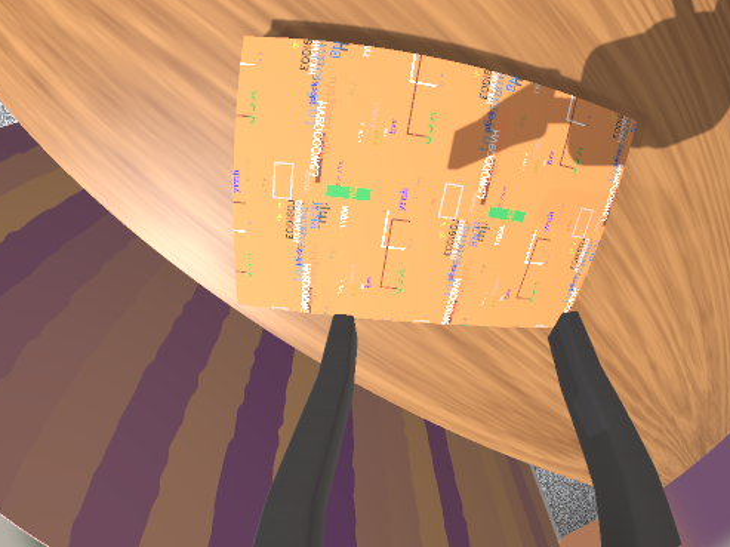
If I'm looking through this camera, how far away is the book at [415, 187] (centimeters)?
Approximately 15.7 cm
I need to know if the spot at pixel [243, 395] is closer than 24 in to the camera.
Yes
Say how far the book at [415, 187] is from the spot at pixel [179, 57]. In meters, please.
Approximately 0.133 m
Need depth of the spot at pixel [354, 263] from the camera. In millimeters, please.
Approximately 177 mm
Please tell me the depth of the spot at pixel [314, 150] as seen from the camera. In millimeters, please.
Approximately 148 mm
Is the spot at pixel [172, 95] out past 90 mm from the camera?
Yes
